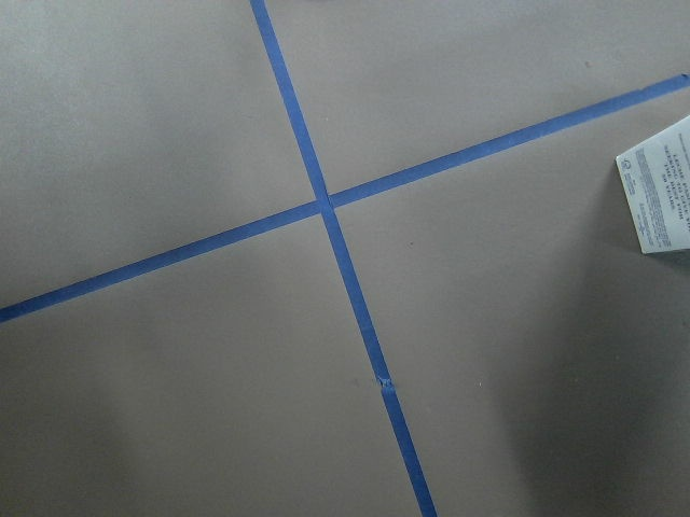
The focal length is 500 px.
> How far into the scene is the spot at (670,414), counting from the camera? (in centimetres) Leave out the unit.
33.9
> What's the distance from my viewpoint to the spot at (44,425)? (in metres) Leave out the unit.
0.366
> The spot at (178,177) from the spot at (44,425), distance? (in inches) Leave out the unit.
8.2
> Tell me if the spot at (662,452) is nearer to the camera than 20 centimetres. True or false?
False
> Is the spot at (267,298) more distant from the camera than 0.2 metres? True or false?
True
